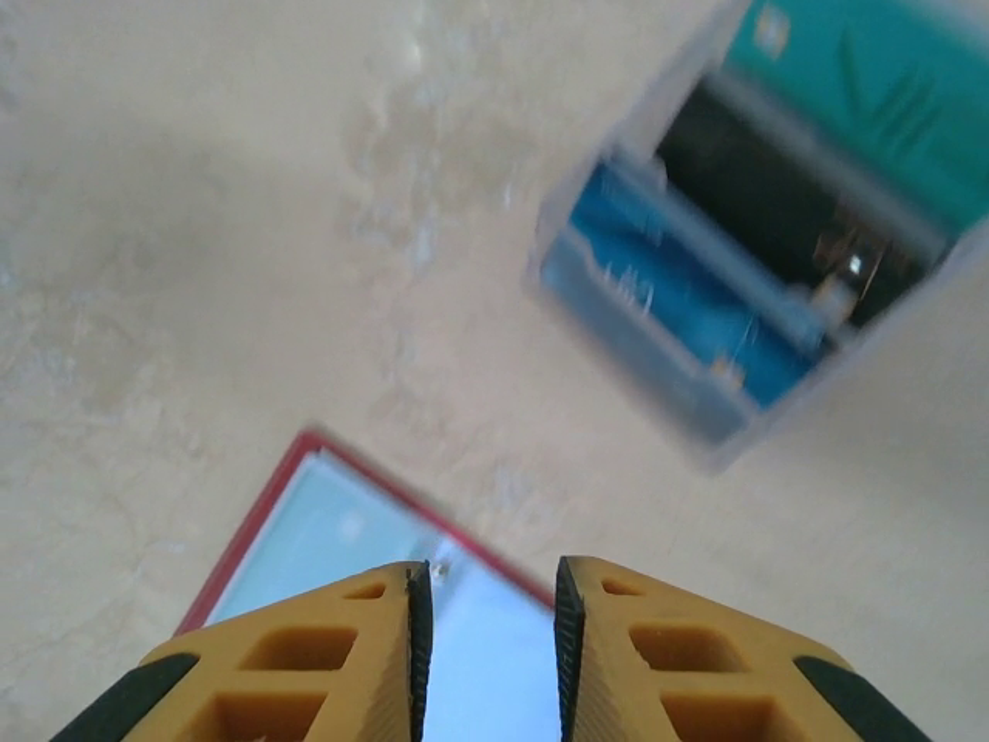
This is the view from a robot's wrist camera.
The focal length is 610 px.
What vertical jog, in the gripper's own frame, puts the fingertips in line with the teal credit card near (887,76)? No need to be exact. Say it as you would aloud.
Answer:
up sixty-nine millimetres
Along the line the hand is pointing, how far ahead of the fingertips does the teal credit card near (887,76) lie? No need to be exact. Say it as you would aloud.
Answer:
one hundred eighteen millimetres
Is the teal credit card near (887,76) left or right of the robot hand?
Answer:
right
